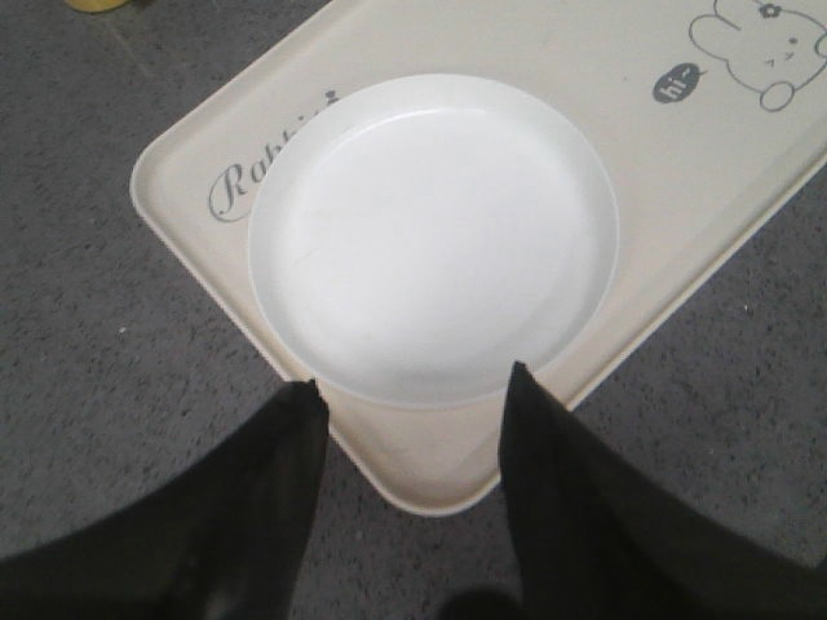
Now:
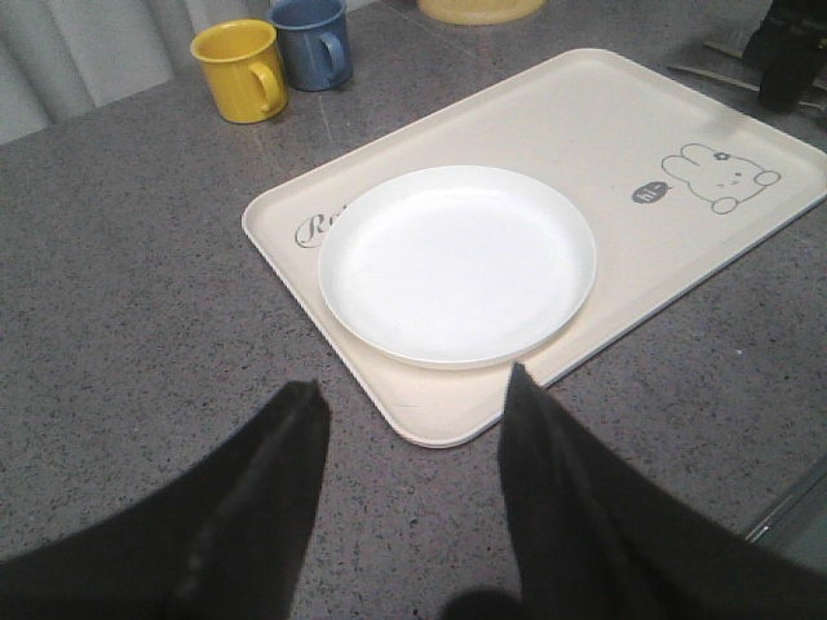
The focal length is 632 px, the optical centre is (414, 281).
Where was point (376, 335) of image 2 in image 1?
[343, 356]
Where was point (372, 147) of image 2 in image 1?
[290, 44]
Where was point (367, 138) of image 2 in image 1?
[280, 22]
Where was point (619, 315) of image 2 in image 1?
[649, 289]
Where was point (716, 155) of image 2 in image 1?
[762, 10]
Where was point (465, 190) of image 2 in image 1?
[428, 108]
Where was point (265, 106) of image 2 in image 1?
out of view
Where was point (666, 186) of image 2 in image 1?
[697, 70]
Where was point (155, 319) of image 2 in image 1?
[54, 353]
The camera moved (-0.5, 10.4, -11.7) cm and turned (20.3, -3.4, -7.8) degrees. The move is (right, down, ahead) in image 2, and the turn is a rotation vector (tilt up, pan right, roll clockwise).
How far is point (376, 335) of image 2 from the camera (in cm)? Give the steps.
In image 1: (343, 356)
Lens distortion: small
Without the rotation = (343, 356) rotated by (-20.3, 3.4, 7.8) degrees = (348, 593)
Disparity in y = 593 − 335 = 258 px
Pixels from centre = 593 − 281 = 312 px
Depth = (focal length × move down − pixels from centre × move ahead) / disparity = (632 × 10.4 − 312 × (-11.7)) / 258 = (6572.8 − (-3650.4)) / 258 = 10223.2 / 258 = 39.6 cm
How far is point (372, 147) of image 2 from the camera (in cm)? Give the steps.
In image 1: (290, 44)
Lens distortion: small
Without the rotation = (290, 44) rotated by (-20.3, 3.4, 7.8) degrees = (352, 268)
Disparity in y = 268 − 147 = 121 px
Pixels from centre = 268 − 281 = -13 px
Depth = (focal length × move down − pixels from centre × move ahead) / disparity = (632 × 10.4 − (-13) × (-11.7)) / 121 = (6572.8 − 152.1) / 121 = 6420.7 / 121 = 53.1 cm
